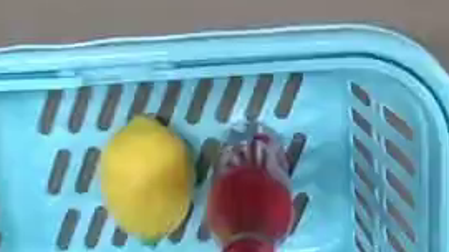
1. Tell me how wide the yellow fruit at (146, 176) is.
~7.6 centimeters
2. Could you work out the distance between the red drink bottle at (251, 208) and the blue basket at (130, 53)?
~11.4 centimeters
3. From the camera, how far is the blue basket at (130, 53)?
~28.0 centimeters
